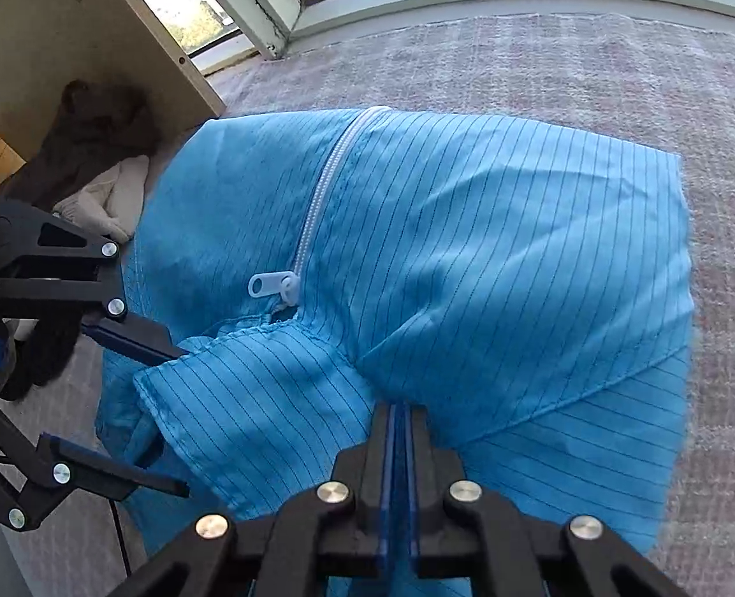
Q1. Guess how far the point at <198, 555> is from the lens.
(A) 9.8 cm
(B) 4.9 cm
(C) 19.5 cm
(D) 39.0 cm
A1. (B)

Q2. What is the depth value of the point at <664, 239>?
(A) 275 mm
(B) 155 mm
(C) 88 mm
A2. (C)

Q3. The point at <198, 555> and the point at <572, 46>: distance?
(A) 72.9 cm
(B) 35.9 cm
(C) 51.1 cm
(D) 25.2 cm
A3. (D)

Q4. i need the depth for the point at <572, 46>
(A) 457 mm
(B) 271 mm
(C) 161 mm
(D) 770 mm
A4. (C)

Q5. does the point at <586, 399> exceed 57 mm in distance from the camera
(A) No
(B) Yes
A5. (B)

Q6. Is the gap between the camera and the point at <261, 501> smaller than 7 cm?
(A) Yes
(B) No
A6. (B)

